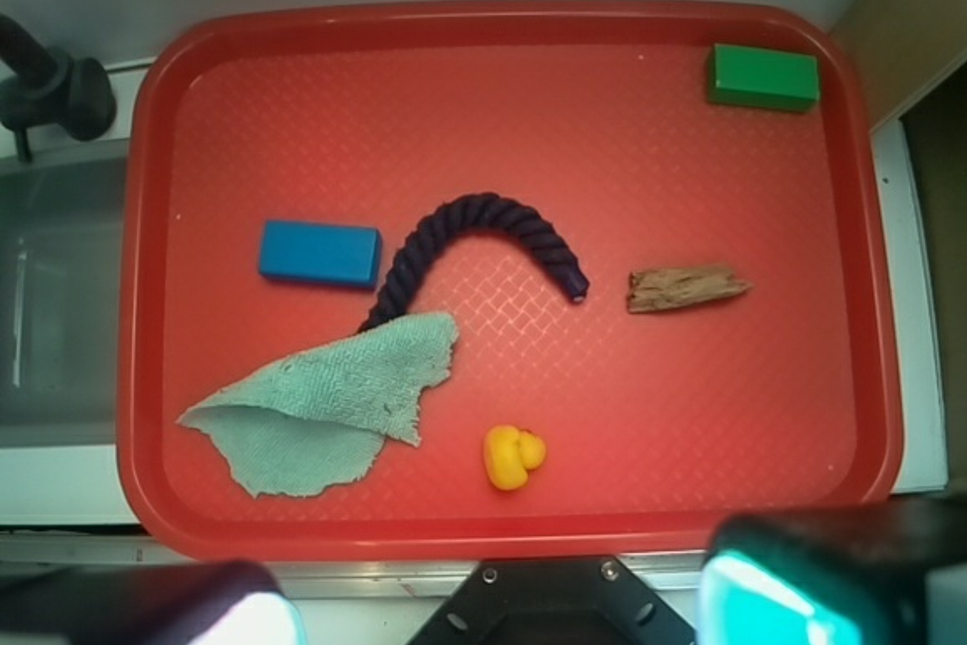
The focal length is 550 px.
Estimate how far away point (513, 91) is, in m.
0.319
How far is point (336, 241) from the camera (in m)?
0.302
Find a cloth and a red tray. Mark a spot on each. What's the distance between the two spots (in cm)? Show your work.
Cloth: pixel (334, 403), depth: about 29.2 cm
Red tray: pixel (501, 94), depth: about 31.9 cm
Offset in the image plane: about 20.3 cm
Depth offset = 31.9 - 29.2 = 2.7 cm
Total distance = sqrt(offset in the image plane^2 + depth offset^2) = sqrt(20.3^2 + 2.7^2) = 20.5 cm
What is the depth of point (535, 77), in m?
0.320
